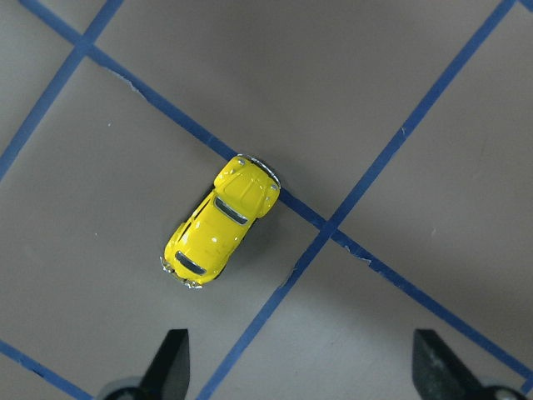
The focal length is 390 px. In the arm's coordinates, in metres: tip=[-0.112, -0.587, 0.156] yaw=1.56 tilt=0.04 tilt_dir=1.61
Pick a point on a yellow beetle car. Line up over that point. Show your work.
Yellow beetle car: at (218, 226)
Going straight down, the gripper lands at: (276, 248)
Error right in the image: about -0.043 m
Error up in the image: about 0.028 m
Image right, in the arm's axes = (cos(yaw), sin(yaw)) = (cos(1.56), sin(1.56)) = (0.011, 1.000)
Image up, in the arm's axes = (-sin(yaw), cos(yaw)) = (-1.000, 0.011)
Move = error right * image right + error up * image up = -0.043 * (0.011, 1.000) + 0.028 * (-1.000, 0.011) = (-0.028, -0.043) m
New position = tip + move = (-0.112, -0.587) + (-0.028, -0.043) = (-0.140, -0.630) m
Distance to move = sqrt((-0.028)^2 + (-0.043)^2) = 0.051 m
Lined up before the move (within 0.02 m)? 0.051 >= 0.02, so no
